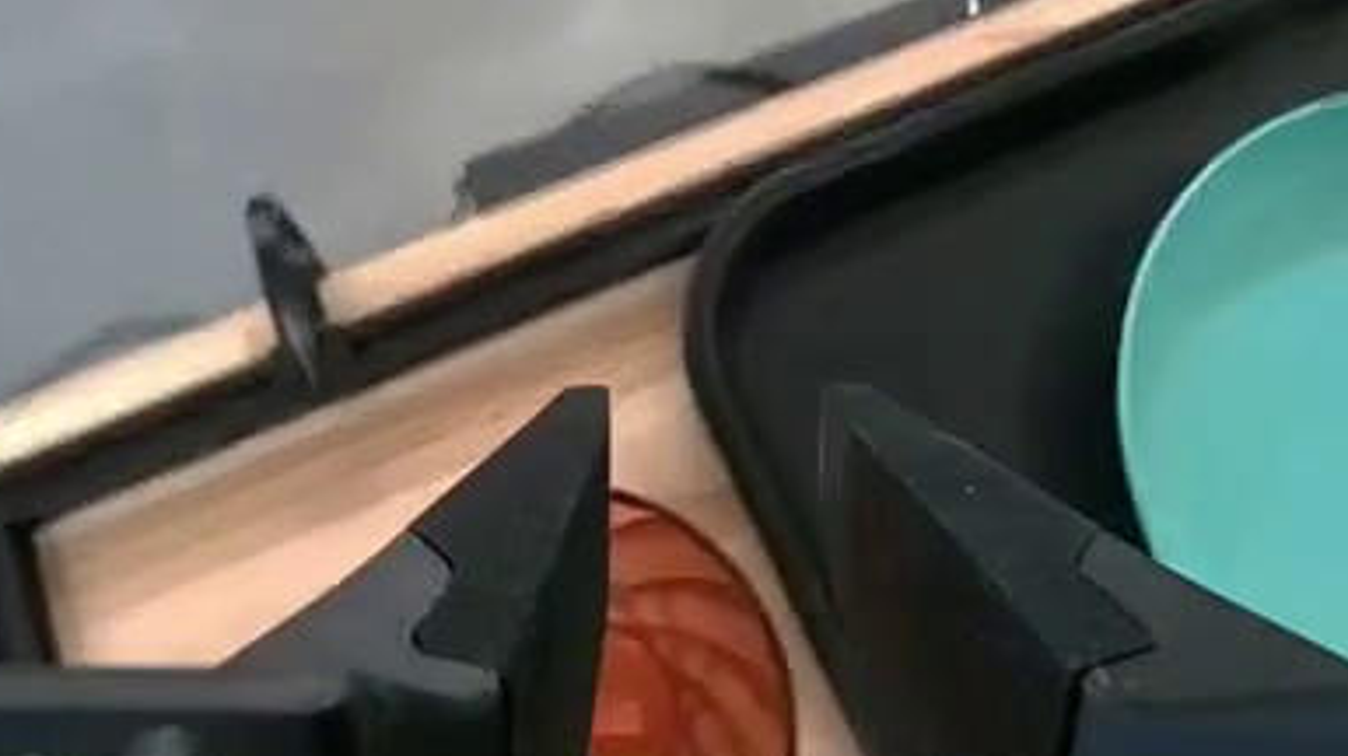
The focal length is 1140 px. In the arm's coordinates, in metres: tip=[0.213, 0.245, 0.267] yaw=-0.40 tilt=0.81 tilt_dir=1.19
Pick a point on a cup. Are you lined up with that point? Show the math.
Cup: at (674, 677)
Spot straight below the gripper: (685, 690)
Offset right in the image ≈ -0.004 m
Offset up in the image ≈ 0.004 m
Image right, in the arm's axes = (cos(yaw), sin(yaw)) = (cos(-0.40), sin(-0.40)) = (0.921, -0.389)
Image up, in the arm's axes = (-sin(yaw), cos(yaw)) = (0.389, 0.921)
Move = offset right * image right + offset up * image up = -0.004 * (0.921, -0.389) + 0.004 * (0.389, 0.921) = (-0.002, 0.005) m
New position = tip + move = (0.213, 0.245) + (-0.002, 0.005) = (0.211, 0.250) m
Distance to move = sqrt((-0.002)^2 + 0.005^2) = 0.005 m
Lined up (within 0.02 m)? 0.005 < 0.02, so yes
